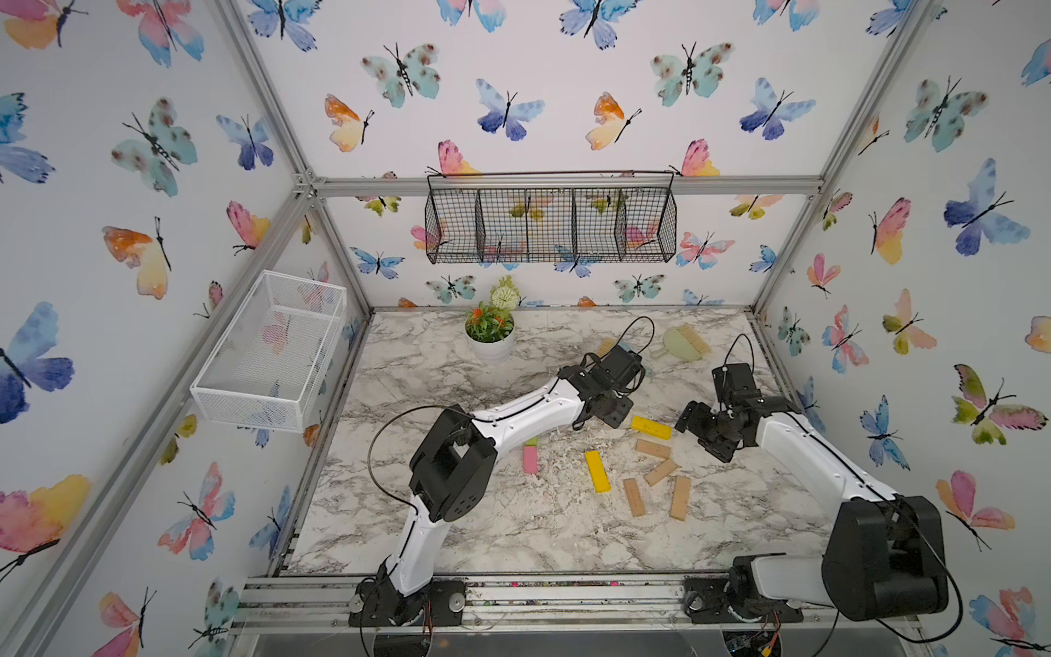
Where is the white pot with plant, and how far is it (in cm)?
(490, 324), 97.6 cm
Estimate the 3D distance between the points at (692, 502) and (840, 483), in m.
0.443
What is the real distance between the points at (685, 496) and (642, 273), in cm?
61.4
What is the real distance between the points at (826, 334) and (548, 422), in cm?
78.7
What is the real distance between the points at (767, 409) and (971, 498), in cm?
35.9
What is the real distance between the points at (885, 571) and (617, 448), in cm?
56.6
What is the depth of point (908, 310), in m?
0.752
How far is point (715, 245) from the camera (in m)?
1.110
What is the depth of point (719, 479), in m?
0.913
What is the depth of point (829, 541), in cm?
46.3
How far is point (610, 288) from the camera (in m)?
1.225
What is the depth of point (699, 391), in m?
1.057
